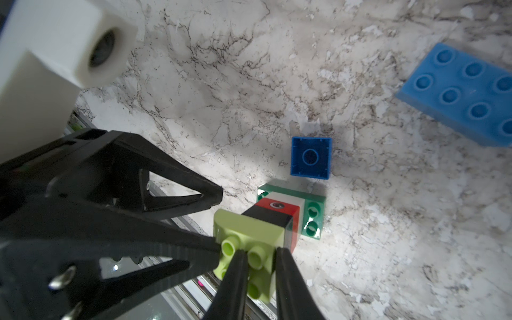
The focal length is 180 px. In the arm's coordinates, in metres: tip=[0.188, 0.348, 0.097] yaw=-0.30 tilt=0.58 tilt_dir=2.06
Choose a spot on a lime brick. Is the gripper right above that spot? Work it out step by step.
Lime brick: pixel (249, 230)
Going straight down, the gripper lands at: (298, 207)
Gap right in the picture ≈ -0.006 m
Gap up in the picture ≈ 0.015 m (measured parallel to the ground, though from here the point appears below the landing spot)
Picture right, in the arm's axes = (cos(yaw), sin(yaw)) = (cos(-0.30), sin(-0.30)) = (0.955, -0.296)
Picture up, in the arm's axes = (-sin(yaw), cos(yaw)) = (0.296, 0.955)
Move = gap right × picture right + gap up × picture up = -0.006 × (0.955, -0.296) + 0.015 × (0.296, 0.955) = (-0.001, 0.016) m
New position = tip + move = (0.188, 0.348) + (-0.001, 0.016) = (0.187, 0.364) m
Distance to move = √((-0.001)² + 0.016²) = 0.016 m
Lined up (within 0.02 m)? 0.016 < 0.02, so yes
